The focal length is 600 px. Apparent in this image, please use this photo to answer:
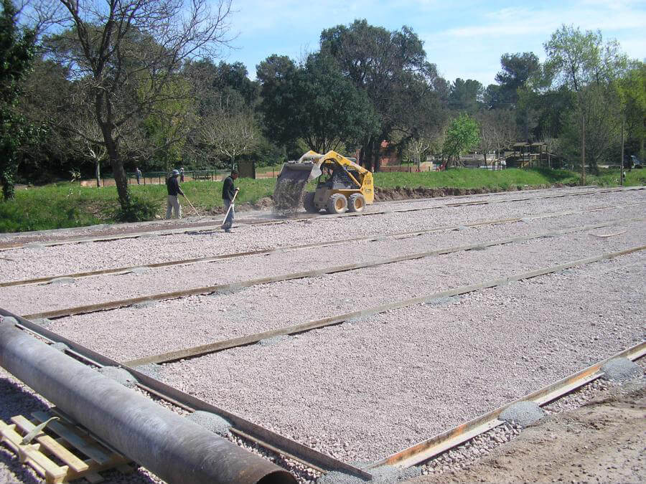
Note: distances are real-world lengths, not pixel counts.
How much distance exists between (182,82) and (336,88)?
18.9 m

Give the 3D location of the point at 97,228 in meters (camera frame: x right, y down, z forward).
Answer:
(-7.90, -0.48, 21.14)

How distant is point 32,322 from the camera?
8.52 m

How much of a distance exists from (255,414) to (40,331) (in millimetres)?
3709

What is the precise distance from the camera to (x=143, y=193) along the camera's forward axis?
29.5 metres

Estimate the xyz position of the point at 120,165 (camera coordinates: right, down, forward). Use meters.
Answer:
(-8.12, -3.05, 24.12)

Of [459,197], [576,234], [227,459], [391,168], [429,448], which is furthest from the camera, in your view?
[391,168]

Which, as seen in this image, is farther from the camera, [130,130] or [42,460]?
[130,130]

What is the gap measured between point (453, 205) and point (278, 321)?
1986 cm

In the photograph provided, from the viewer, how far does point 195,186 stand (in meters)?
30.6

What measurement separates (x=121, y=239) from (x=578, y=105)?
5160 centimetres

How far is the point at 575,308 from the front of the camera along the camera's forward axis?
9.16 meters

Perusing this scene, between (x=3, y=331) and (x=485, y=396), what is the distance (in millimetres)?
5130

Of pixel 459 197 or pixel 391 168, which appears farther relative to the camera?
pixel 391 168

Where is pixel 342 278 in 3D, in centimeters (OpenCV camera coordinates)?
(38, 70, 1157)

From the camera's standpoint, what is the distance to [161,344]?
7746 millimetres

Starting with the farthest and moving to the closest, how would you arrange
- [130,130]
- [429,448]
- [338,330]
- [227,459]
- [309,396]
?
[130,130]
[338,330]
[309,396]
[429,448]
[227,459]

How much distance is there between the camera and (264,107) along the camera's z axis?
1743 inches

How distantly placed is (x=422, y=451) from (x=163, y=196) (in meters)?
26.0

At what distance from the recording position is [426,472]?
4574 millimetres

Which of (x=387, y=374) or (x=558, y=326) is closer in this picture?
(x=387, y=374)

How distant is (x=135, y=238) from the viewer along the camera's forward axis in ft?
57.2

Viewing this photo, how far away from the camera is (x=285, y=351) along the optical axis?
7418mm
